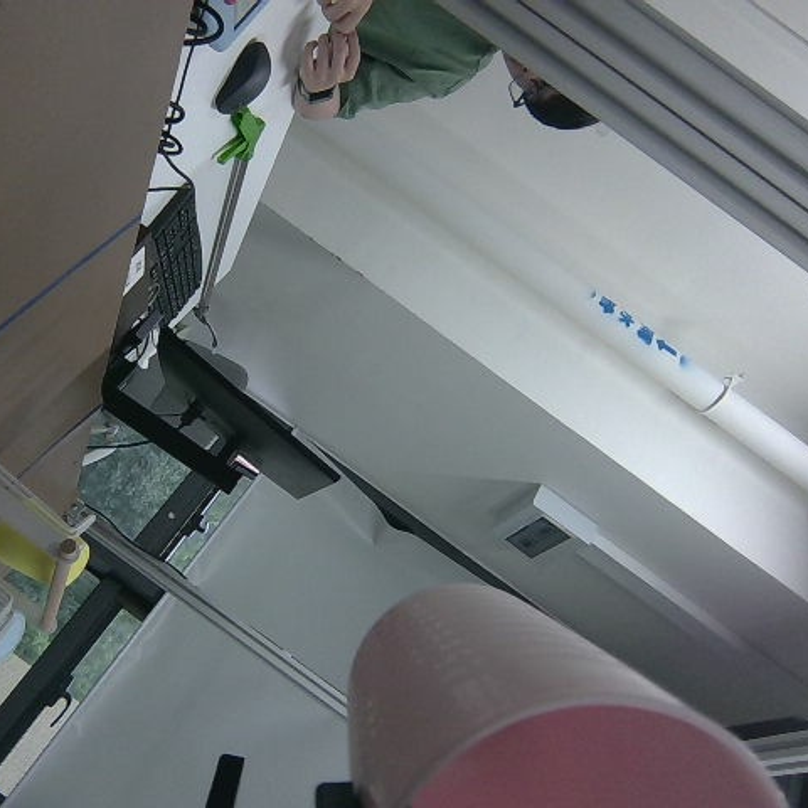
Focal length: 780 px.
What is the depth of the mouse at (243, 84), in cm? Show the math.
Actual size ≈ 10.3 cm
Endpoints: (227, 114), (265, 46)
Size in pixels = √((265 − 227)² + (114 − 46)²) = 78 px
Distance from the camera = focal length × actual size / size in pixels = 780 × 10.3 / 78 = 103.0 cm
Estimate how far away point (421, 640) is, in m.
0.185
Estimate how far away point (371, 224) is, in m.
2.533
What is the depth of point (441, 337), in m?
2.429
